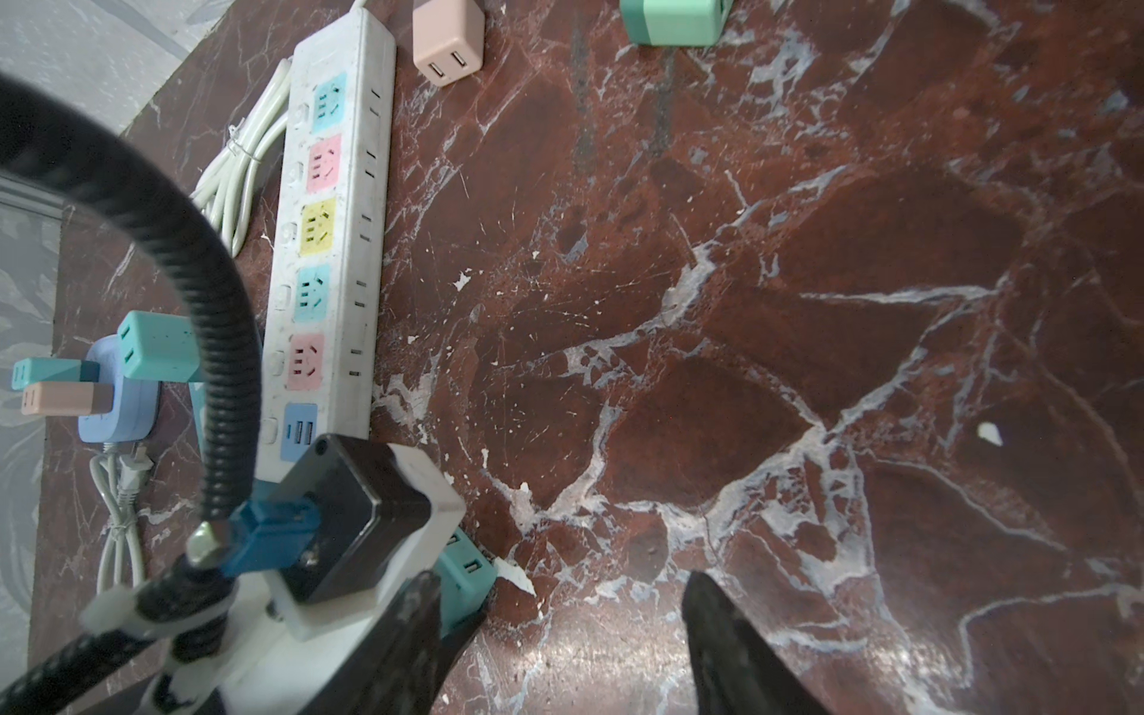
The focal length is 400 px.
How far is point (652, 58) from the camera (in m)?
0.209
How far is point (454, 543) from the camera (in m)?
0.214
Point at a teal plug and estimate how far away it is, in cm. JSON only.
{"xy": [157, 338], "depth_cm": 27.4}
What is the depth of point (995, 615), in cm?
13.2
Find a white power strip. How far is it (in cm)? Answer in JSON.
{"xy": [335, 162], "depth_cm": 26.7}
